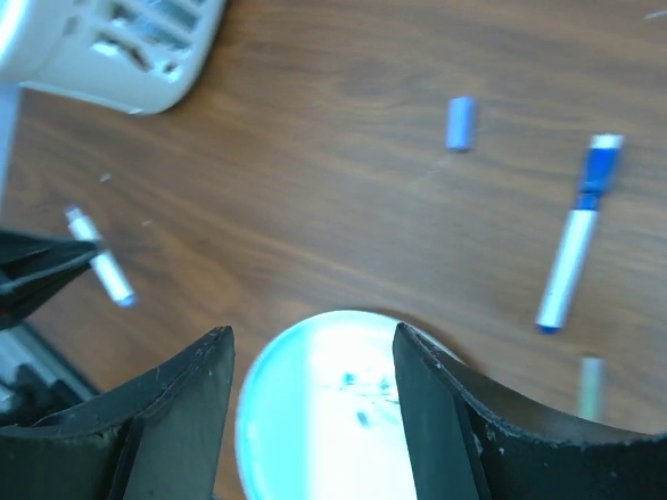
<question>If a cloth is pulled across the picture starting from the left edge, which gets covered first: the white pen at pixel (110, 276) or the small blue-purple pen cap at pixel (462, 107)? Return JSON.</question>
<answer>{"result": "the white pen"}</answer>
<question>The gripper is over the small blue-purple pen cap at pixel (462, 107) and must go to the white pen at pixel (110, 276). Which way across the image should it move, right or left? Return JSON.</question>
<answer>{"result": "left"}</answer>
